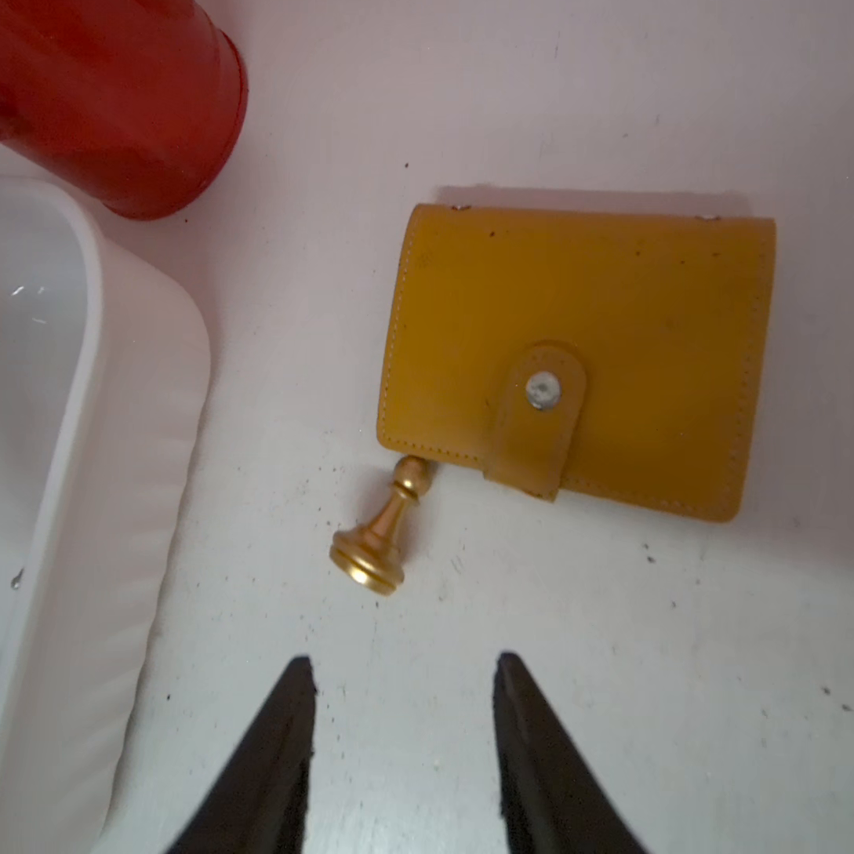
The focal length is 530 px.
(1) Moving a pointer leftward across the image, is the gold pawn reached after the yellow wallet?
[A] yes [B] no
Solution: [A] yes
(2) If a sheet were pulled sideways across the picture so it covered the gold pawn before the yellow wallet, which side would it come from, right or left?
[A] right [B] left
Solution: [B] left
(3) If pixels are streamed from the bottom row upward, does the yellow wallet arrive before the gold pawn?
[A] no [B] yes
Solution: [A] no
